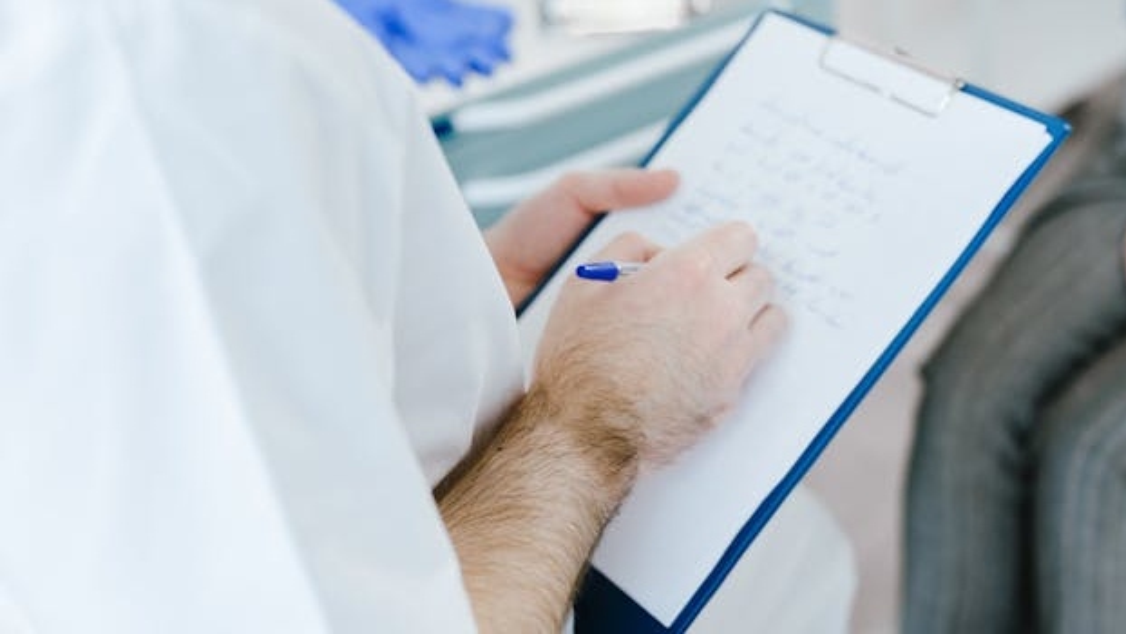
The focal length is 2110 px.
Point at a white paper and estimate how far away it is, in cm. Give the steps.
Position in the image: (826, 259)
Endpoints: (641, 602), (880, 58)
Size in pixels = sqrt((880 - 641)**2 + (602 - 58)**2) = 594 px
Actual size ~ 30.0 cm
Distance = focal length * actual size / size in pixels = 2110 * 30.0 / 594 = 106.6 cm
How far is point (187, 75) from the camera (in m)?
0.786
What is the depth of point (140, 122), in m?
0.775
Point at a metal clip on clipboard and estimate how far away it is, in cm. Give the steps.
Position in the image: (889, 75)
Endpoints: (822, 51), (951, 98)
Size in pixels = sqrt((951 - 822)**2 + (98 - 51)**2) = 137 px
Actual size ~ 7.2 cm
Distance = focal length * actual size / size in pixels = 2110 * 7.2 / 137 = 110.9 cm
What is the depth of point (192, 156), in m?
0.781
